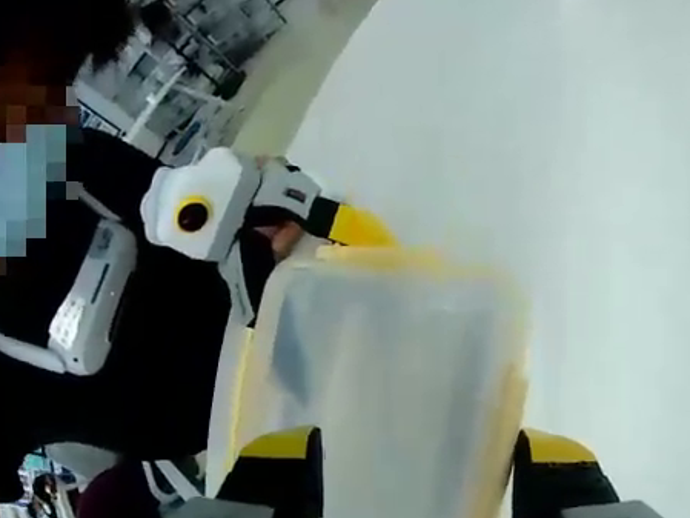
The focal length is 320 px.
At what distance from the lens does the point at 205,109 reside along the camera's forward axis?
105.60 inches

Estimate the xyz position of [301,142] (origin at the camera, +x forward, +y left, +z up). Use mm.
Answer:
(376, 57, 141)

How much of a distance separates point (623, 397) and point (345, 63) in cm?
50.2

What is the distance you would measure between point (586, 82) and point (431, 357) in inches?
11.12

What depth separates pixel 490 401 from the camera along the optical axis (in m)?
0.162

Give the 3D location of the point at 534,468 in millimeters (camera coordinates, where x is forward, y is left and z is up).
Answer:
(66, -51, -59)

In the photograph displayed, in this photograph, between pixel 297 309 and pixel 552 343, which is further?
pixel 297 309

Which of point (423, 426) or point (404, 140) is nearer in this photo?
point (423, 426)

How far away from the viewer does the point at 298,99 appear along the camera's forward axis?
219.8 cm

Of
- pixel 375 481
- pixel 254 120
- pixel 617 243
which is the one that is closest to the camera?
pixel 617 243

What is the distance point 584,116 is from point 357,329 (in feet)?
0.837

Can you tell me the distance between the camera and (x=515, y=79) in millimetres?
247

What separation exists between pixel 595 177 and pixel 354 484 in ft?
0.919

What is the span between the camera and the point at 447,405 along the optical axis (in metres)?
0.176

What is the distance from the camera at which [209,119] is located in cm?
272.5

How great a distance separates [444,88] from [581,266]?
22.7cm

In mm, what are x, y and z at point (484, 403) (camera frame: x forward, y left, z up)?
(163, -80, -85)

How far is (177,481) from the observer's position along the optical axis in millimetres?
427

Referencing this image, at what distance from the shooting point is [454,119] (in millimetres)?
263

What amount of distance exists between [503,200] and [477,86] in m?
0.143

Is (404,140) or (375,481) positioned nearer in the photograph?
(375,481)

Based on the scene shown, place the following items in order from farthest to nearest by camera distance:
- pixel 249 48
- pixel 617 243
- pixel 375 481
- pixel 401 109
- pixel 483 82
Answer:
1. pixel 249 48
2. pixel 401 109
3. pixel 483 82
4. pixel 375 481
5. pixel 617 243

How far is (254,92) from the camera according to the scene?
280.7 centimetres
